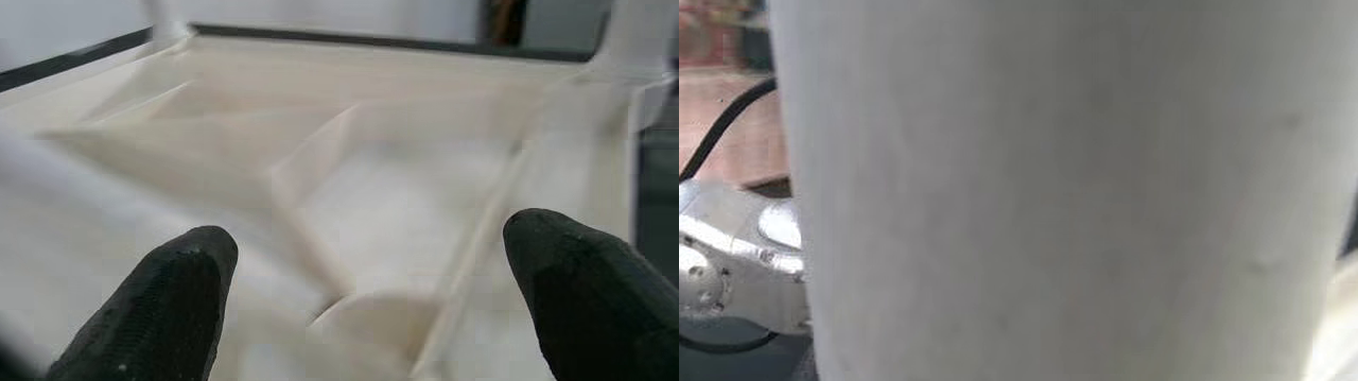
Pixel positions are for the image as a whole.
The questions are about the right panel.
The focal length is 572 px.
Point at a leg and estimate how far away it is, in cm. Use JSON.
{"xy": [1063, 247], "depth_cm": 4.5}
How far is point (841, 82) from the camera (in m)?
0.05
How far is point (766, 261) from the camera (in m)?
0.25
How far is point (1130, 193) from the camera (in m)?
0.04
